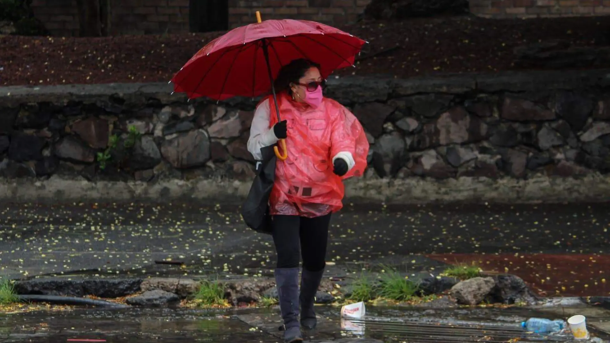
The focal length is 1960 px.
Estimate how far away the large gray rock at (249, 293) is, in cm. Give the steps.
Opposite edges: (224, 289), (275, 285)
Physical size ≈ 36.9 cm
Apparent size = √((275 - 224)² + (289 - 285)²) = 51 px
Distance from the camera = focal length × physical size / apparent size = 1960 × 36.9 / 51 = 1418.1 cm
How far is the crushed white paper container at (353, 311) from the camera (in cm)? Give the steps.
Opposite edges: (340, 313), (365, 309)
Physical size ≈ 16.5 cm
Apparent size = √((365 - 340)² + (313 - 309)²) = 25 px
Distance from the camera = focal length × physical size / apparent size = 1960 × 16.5 / 25 = 1293.6 cm
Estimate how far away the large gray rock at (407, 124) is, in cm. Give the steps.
Opposite edges: (395, 124), (419, 124)
Physical size ≈ 28.1 cm
Apparent size = 419 - 395 = 24 px
Distance from the camera = focal length × physical size / apparent size = 1960 × 28.1 / 24 = 2294.8 cm
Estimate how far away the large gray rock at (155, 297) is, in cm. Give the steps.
Opposite edges: (126, 298), (179, 298)
Physical size ≈ 38.2 cm
Apparent size = 179 - 126 = 53 px
Distance from the camera = focal length × physical size / apparent size = 1960 × 38.2 / 53 = 1412.7 cm
